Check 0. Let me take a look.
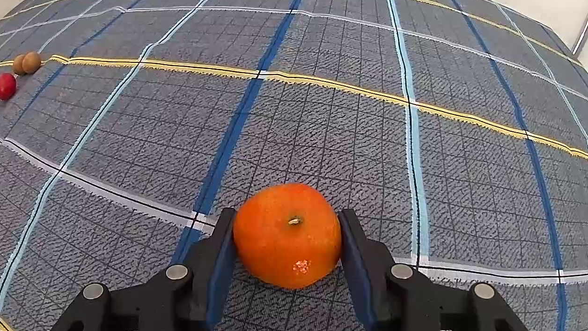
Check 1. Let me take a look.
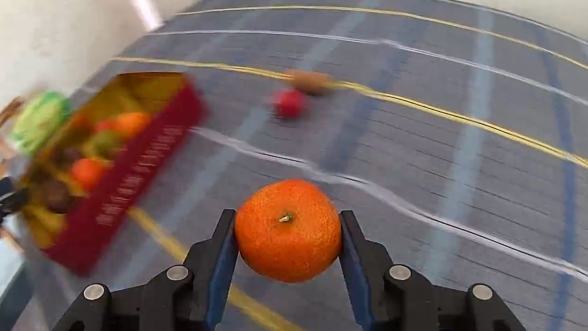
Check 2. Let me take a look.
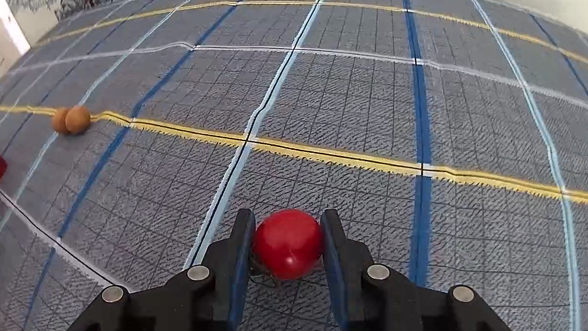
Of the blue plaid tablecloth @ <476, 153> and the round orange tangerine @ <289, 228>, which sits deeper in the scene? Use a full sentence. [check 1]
Depth comparison of the blue plaid tablecloth @ <476, 153> and the round orange tangerine @ <289, 228>: the farther is the blue plaid tablecloth.

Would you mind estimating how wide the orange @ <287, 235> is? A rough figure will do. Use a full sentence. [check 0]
In reality, the orange @ <287, 235> is 4 cm wide.

